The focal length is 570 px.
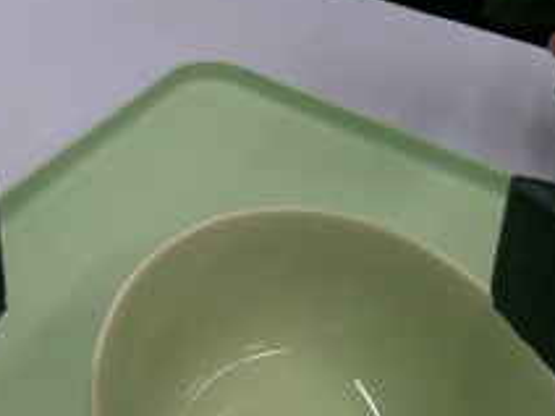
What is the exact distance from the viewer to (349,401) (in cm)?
20.6

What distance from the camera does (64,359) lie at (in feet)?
0.656

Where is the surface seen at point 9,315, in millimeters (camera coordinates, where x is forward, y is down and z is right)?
(207, 41, -102)

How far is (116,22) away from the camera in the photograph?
1.261 ft

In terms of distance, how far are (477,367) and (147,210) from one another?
5.87 inches

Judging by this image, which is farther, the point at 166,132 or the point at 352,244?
the point at 166,132

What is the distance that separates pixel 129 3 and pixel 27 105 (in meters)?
0.147

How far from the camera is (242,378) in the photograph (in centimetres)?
20.8

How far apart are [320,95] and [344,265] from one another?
0.190 m

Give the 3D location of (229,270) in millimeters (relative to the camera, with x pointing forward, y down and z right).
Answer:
(188, 20, -16)

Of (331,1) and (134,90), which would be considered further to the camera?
(331,1)

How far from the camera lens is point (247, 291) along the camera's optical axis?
0.196m

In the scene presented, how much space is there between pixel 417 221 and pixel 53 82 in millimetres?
218

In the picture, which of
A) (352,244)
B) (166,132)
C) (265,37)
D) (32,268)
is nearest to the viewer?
(352,244)

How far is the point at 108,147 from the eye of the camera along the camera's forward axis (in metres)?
0.286

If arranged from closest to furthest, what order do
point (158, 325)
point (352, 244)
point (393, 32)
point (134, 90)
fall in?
point (158, 325), point (352, 244), point (134, 90), point (393, 32)

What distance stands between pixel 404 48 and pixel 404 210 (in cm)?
18.1

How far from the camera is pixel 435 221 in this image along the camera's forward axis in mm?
297

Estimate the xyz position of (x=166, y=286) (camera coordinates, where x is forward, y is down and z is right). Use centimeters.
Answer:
(17.0, 2.4, -3.4)

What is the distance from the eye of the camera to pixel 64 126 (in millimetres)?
293

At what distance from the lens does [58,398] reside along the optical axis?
19.0 centimetres

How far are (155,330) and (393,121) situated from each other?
232 millimetres
